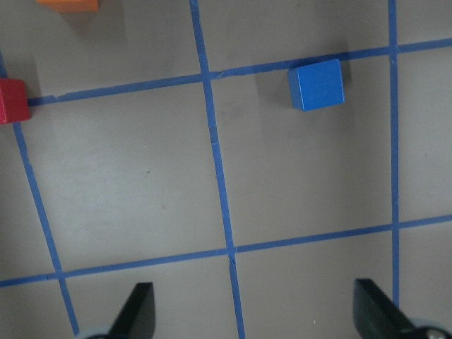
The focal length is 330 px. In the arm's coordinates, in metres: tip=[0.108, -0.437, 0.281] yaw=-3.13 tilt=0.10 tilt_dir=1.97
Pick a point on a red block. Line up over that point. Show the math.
Red block: at (15, 109)
Where the gripper would land: (228, 169)
Offset right in the image: about -0.248 m
Offset up in the image: about 0.087 m
Image right, in the arm's axes = (cos(yaw), sin(yaw)) = (cos(-3.13), sin(-3.13)) = (-1.000, -0.012)
Image up, in the arm's axes = (-sin(yaw), cos(yaw)) = (0.012, -1.000)
Move = offset right * image right + offset up * image up = -0.248 * (-1.000, -0.012) + 0.087 * (0.012, -1.000) = (0.249, -0.084) m
Target = tip + move = (0.108, -0.437) + (0.249, -0.084) = (0.357, -0.521) m
Distance to move = sqrt(0.249^2 + (-0.084)^2) = 0.263 m
Lined up already (within 0.02 m)? 0.263 >= 0.02, so no
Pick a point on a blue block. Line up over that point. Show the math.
Blue block: at (316, 82)
Where the gripper would land: (228, 169)
Offset right in the image: about 0.099 m
Offset up in the image: about 0.107 m
Image right, in the arm's axes = (cos(yaw), sin(yaw)) = (cos(-3.13), sin(-3.13)) = (-1.000, -0.012)
Image up, in the arm's axes = (-sin(yaw), cos(yaw)) = (0.012, -1.000)
Move = offset right * image right + offset up * image up = 0.099 * (-1.000, -0.012) + 0.107 * (0.012, -1.000) = (-0.098, -0.108) m
Target = tip + move = (0.108, -0.437) + (-0.098, -0.108) = (0.010, -0.545) m
Distance to move = sqrt((-0.098)^2 + (-0.108)^2) = 0.146 m
Lined up already (within 0.02 m)? 0.146 >= 0.02, so no
